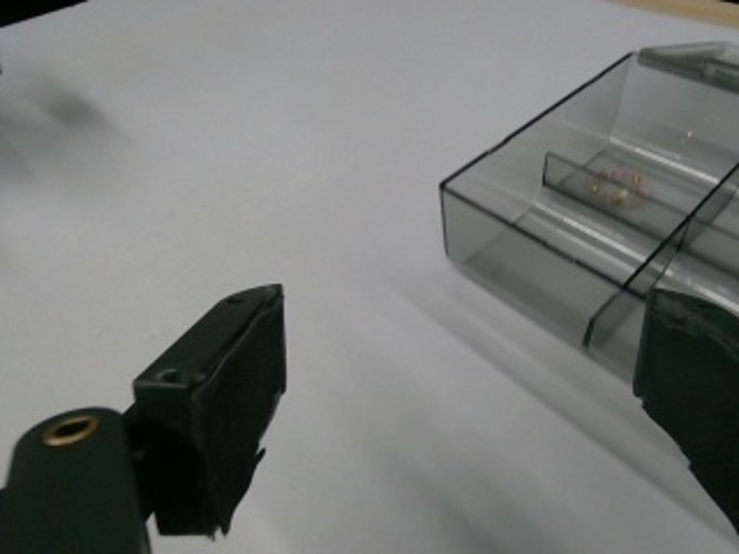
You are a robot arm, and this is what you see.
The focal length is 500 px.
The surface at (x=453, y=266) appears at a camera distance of 7.8 inches.
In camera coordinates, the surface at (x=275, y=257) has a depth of 8.6 inches.
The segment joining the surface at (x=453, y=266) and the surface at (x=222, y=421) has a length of 5.5 inches.
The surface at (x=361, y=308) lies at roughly 7.6 inches from the camera.
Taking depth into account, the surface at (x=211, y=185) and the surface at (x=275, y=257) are 2.7 inches apart.
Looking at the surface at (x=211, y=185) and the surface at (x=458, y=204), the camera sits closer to the surface at (x=458, y=204).
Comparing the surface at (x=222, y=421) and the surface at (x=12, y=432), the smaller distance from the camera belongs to the surface at (x=222, y=421).
